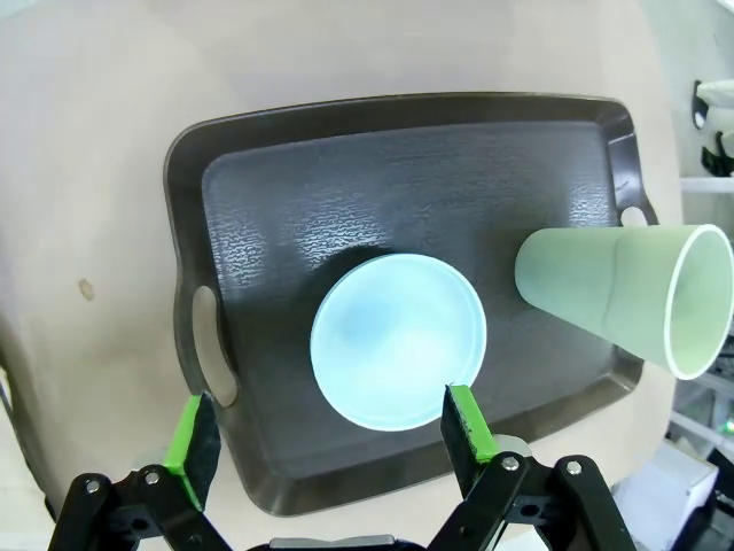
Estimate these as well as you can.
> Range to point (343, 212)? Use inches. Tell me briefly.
Looks like 11.2 in.
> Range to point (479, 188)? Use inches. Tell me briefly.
Looks like 12.0 in.
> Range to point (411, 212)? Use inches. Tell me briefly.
Looks like 11.6 in.
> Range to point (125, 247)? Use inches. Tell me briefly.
Looks like 10.0 in.
